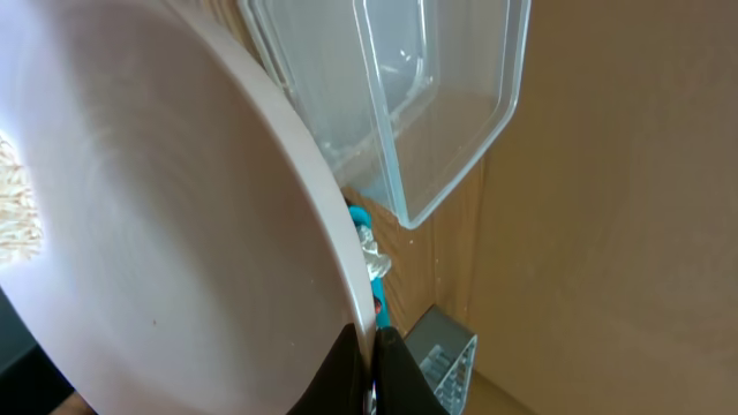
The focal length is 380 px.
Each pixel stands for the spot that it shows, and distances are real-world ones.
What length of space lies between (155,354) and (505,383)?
121.9cm

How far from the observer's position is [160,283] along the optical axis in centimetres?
13.8

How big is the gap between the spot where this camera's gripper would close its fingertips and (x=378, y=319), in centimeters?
48.1

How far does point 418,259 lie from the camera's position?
621 millimetres

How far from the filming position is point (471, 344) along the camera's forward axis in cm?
74.8

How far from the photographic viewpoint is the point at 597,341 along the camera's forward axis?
29.60 inches

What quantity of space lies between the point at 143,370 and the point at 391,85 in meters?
0.31

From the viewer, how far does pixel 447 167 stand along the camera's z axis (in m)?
0.34

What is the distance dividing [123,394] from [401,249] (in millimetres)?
435

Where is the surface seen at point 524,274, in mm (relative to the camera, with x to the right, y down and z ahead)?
(322, 139, 784)

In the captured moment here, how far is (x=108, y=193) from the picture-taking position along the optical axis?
129mm

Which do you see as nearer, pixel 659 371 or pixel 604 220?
pixel 604 220

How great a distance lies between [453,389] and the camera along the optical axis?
0.98 m

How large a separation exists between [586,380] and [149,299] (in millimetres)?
992

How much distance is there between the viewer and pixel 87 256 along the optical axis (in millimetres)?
138

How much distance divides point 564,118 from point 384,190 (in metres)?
0.38

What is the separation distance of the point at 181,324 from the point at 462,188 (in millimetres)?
555

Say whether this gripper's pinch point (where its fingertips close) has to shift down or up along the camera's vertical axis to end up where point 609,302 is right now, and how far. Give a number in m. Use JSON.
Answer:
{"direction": "down", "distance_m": 0.135}

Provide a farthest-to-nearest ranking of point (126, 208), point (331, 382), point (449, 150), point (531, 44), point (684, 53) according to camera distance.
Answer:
1. point (531, 44)
2. point (684, 53)
3. point (449, 150)
4. point (126, 208)
5. point (331, 382)

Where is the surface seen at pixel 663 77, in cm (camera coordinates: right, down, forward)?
(33.1, -14.8, 41.8)

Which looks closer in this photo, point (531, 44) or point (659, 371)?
point (531, 44)

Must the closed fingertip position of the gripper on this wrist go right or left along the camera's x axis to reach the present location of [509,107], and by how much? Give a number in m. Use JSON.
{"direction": "right", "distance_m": 0.132}

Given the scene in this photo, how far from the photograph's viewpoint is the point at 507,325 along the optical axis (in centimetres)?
94.2

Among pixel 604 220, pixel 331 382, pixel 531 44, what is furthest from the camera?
pixel 604 220

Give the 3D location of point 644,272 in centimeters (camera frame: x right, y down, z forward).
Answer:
(43.1, 10.0, 58.4)

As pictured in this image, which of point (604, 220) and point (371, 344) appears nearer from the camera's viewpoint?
point (371, 344)

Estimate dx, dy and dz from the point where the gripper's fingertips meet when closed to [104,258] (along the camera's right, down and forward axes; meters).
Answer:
(-0.098, -0.015, 0.043)
